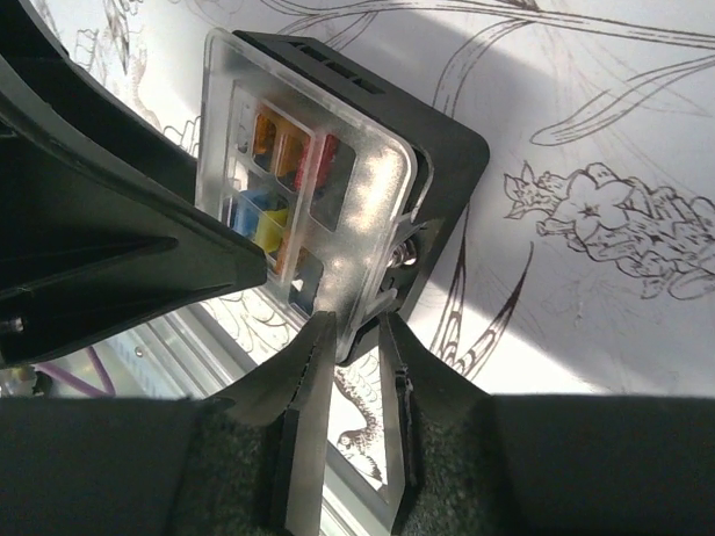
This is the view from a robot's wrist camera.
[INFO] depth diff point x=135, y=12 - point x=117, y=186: 0.12 metres
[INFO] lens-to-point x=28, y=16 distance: 0.14 metres
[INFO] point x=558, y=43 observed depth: 0.11 metres
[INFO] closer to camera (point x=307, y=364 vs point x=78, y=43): Point x=307, y=364
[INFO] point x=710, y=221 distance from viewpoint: 0.11 metres
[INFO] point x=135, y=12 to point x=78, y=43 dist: 0.09 metres
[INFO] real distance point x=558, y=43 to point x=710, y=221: 0.06 metres
